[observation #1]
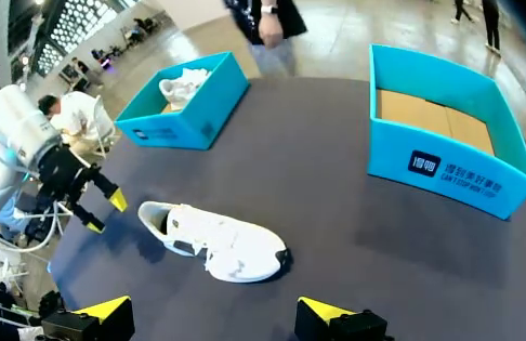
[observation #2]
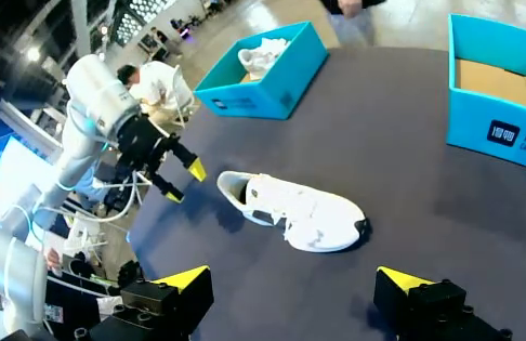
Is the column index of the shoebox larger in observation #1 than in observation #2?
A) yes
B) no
B)
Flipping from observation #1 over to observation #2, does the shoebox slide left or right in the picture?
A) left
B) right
B)
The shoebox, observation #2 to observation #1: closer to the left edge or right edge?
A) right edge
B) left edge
B)
